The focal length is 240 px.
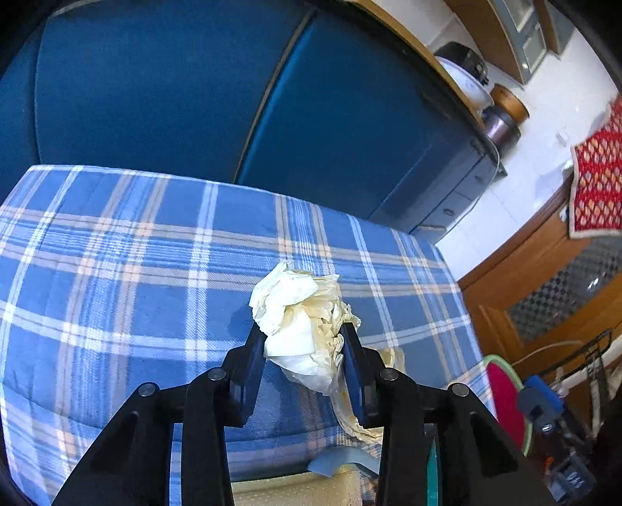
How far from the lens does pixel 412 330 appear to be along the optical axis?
0.204m

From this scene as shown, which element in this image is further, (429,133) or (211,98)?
(429,133)

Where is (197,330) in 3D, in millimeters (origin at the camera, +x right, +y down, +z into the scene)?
(-64, 38, 129)

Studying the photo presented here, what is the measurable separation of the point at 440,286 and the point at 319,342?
235 millimetres

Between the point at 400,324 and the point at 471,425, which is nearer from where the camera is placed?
the point at 471,425

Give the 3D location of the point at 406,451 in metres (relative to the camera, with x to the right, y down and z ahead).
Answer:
(0.025, 0.046, 0.042)

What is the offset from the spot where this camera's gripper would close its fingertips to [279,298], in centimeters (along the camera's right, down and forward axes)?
(-1.2, -2.0, -2.0)

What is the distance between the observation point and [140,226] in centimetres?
14.6

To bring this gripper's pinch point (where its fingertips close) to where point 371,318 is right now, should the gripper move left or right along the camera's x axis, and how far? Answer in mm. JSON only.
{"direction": "right", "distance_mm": 55}

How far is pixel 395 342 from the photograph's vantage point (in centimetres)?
18.7

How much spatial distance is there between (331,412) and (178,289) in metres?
0.125

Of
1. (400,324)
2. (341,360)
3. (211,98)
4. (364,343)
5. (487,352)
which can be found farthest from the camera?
(487,352)

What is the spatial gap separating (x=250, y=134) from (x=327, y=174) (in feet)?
0.729

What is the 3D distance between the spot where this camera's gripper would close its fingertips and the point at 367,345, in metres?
0.071

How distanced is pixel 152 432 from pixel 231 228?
0.158m

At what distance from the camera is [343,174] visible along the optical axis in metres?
0.561

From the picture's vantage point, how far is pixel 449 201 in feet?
3.034

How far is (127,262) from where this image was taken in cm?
12.8

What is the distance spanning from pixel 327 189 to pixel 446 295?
416 mm

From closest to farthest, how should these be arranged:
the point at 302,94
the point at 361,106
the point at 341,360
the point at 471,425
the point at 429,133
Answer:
the point at 471,425, the point at 341,360, the point at 302,94, the point at 361,106, the point at 429,133

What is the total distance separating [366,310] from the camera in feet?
0.637

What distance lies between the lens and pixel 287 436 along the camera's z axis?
0.372 ft

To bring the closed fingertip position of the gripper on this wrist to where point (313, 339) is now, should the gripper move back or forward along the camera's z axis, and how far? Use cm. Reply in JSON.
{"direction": "back", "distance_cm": 2.6}

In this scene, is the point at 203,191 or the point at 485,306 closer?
the point at 203,191

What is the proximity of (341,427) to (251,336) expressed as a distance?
9.1 cm

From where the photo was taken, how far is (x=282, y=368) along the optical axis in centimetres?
11.0

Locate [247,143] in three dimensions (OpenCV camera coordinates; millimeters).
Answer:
(-107, -226, 393)
